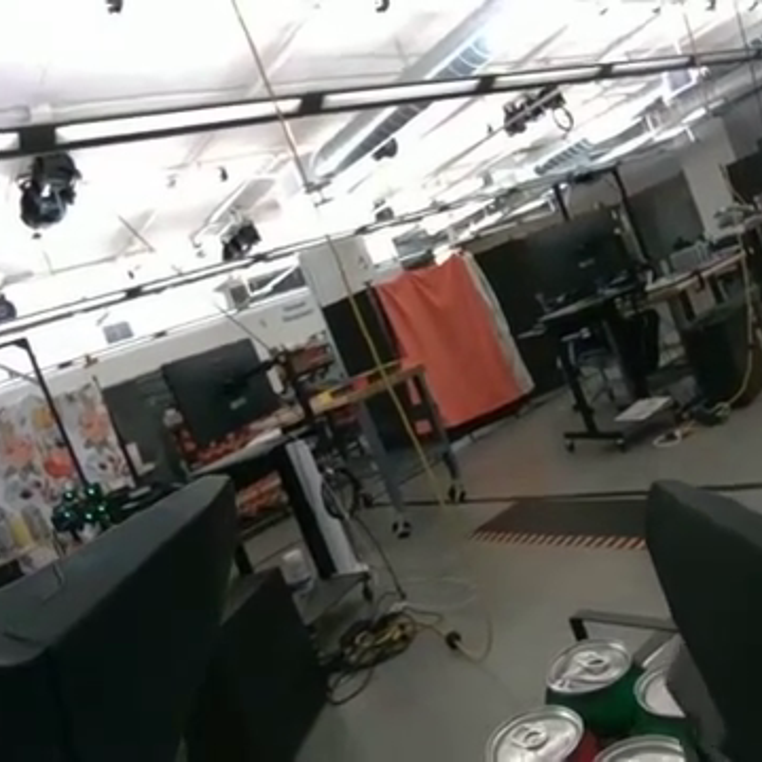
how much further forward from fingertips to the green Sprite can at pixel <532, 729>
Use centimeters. 19.0 centimeters.
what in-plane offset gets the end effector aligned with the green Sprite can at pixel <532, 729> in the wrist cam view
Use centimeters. Right by 7.2 centimeters, down by 24.7 centimeters.
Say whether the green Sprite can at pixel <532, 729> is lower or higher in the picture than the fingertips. Lower.
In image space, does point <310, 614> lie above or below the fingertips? Below.
